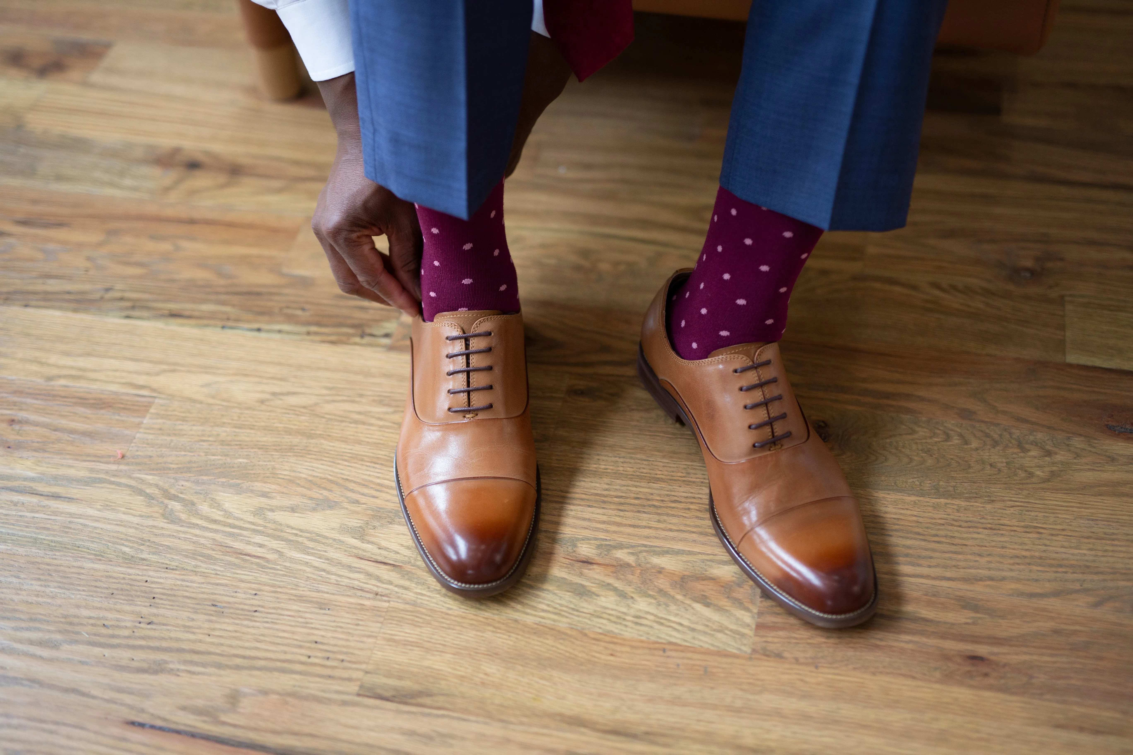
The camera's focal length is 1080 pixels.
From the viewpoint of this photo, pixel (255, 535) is 86.8 cm away.
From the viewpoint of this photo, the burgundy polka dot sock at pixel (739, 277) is 83.0 cm away.
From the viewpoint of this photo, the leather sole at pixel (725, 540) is 84.8 cm away.
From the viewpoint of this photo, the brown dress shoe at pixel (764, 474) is 84.2 cm away.
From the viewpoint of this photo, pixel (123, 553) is 85.8 cm away.
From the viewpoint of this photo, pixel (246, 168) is 117.2 cm away.
